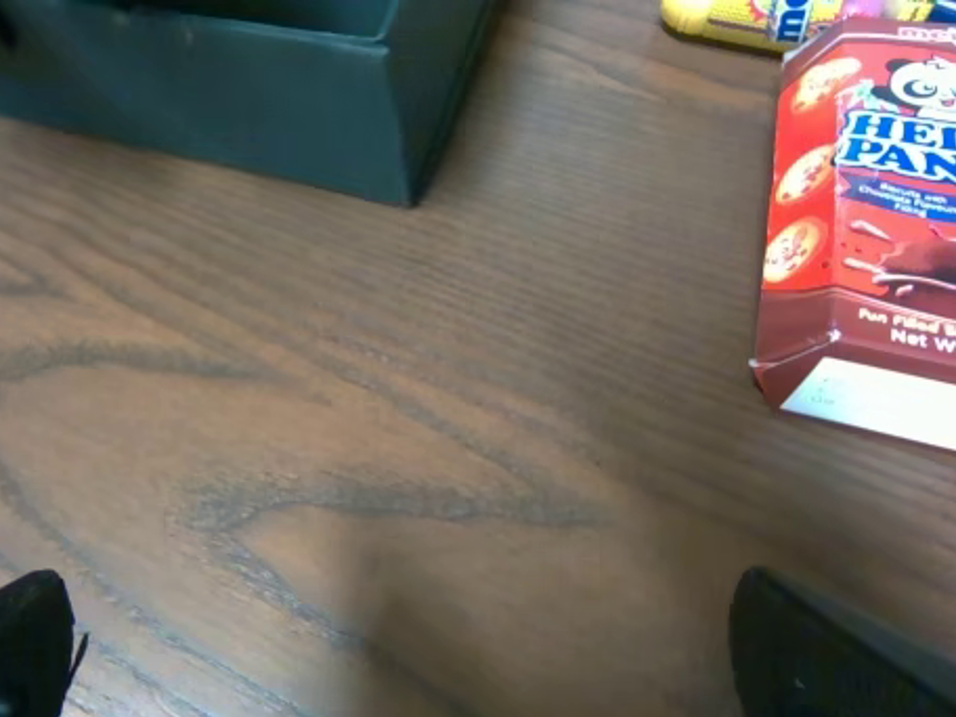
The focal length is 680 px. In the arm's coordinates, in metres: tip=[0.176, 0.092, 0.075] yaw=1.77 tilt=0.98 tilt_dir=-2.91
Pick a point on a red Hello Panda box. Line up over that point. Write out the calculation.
Red Hello Panda box: pixel (913, 313)
Going straight down, the gripper lands at: (409, 699)
Offset right in the image ≈ 0.130 m
Offset up in the image ≈ 0.085 m
Image right, in the arm's axes = (cos(yaw), sin(yaw)) = (cos(1.77), sin(1.77)) = (-0.198, 0.980)
Image up, in the arm's axes = (-sin(yaw), cos(yaw)) = (-0.980, -0.198)
Move = offset right × image right + offset up × image up = 0.130 × (-0.198, 0.980) + 0.085 × (-0.980, -0.198) = (-0.109, 0.111) m
Goal = tip + move = (0.176, 0.092) + (-0.109, 0.111) = (0.067, 0.203) m
Distance to move = √((-0.109)² + 0.111²) = 0.156 m
Already lined up (within 0.02 m)? 0.156 ≥ 0.02, so no
